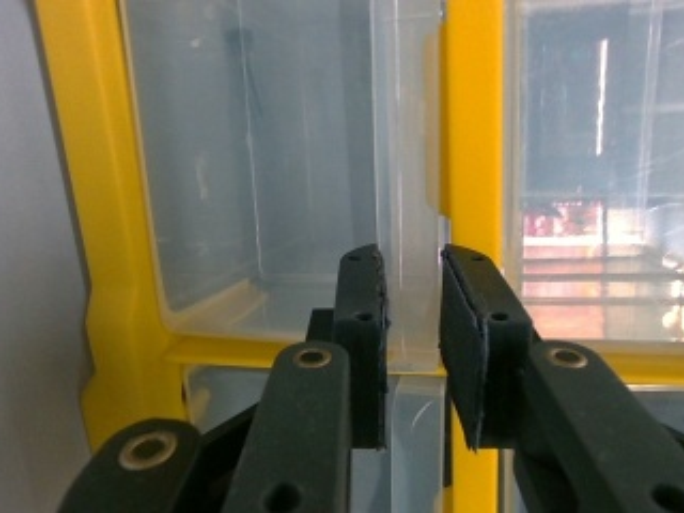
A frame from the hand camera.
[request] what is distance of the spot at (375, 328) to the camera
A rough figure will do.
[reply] ~73 mm
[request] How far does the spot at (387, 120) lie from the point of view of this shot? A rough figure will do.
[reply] ~84 mm
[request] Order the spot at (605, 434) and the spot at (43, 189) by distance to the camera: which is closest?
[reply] the spot at (605, 434)
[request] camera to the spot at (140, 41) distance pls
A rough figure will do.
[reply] ~107 mm
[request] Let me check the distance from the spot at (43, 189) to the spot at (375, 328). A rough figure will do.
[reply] ~106 mm
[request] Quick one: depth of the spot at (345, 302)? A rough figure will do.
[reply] ~77 mm
